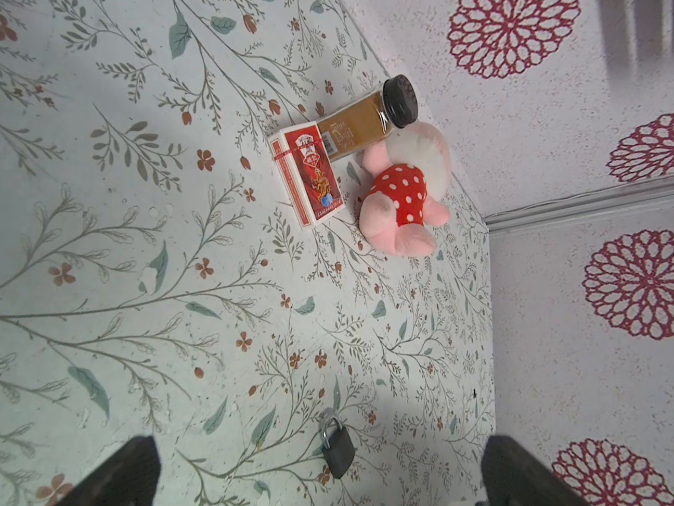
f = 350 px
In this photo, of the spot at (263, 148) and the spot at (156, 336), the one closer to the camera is the spot at (156, 336).
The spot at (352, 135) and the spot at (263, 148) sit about 90 mm from each other.
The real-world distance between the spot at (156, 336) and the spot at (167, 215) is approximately 77 mm.
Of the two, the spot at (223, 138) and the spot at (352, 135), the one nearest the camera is the spot at (223, 138).
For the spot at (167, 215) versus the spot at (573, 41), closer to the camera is the spot at (167, 215).
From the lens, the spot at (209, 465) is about 234 mm away.
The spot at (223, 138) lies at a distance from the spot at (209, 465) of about 230 mm.
